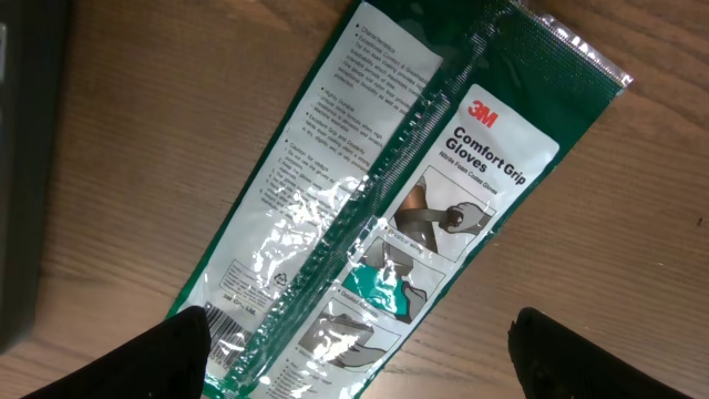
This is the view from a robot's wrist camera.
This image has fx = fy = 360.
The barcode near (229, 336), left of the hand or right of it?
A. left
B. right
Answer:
A
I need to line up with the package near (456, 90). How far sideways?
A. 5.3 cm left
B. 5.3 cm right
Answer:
B
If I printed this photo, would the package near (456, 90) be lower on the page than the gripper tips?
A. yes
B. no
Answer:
B
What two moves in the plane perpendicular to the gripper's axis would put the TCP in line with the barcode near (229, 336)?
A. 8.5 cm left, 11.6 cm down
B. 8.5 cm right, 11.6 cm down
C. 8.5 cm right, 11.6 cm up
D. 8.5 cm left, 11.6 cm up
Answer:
A
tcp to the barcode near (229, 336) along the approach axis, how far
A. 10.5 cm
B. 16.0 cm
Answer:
A
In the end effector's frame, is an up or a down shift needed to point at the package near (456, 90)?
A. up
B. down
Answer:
A
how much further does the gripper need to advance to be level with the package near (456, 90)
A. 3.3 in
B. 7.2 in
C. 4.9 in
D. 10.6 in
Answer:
C
